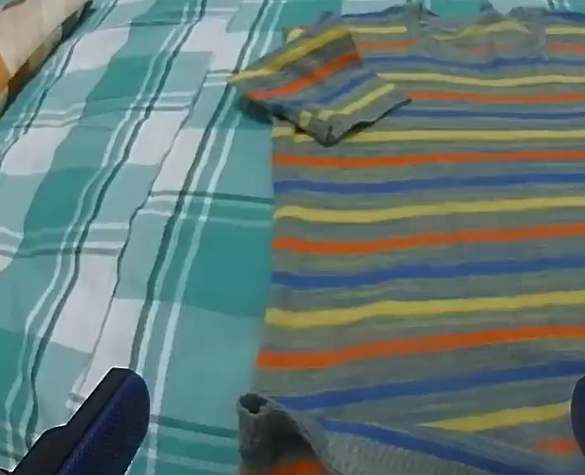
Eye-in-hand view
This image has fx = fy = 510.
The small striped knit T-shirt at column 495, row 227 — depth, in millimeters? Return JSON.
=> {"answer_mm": 336}
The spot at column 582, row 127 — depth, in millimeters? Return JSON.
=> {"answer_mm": 382}
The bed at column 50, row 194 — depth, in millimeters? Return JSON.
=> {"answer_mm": 441}
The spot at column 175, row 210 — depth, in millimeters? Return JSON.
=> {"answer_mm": 394}
